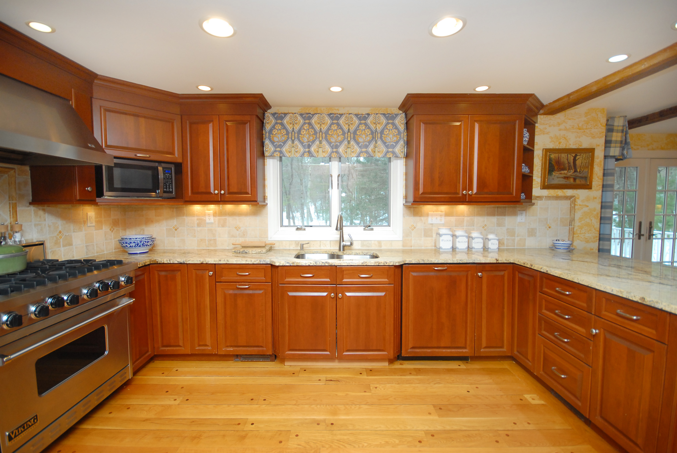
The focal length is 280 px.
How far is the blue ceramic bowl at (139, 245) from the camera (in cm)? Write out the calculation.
Edge pixels: (118, 241), (155, 239)
Real size: about 34.8 cm
Size in the image = sqrt((155 - 118)^2 + (241 - 239)^2) = 37 px
Depth = focal length * real size / size in the image = 280 * 34.8 / 37 = 263.4 cm
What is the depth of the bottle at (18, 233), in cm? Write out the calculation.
Edge pixels: (16, 221), (20, 244)
Real size: about 15.9 cm
Size in the image = sqrt((20 - 16)^2 + (244 - 221)^2) = 23 px
Depth = focal length * real size / size in the image = 280 * 15.9 / 23 = 193.6 cm
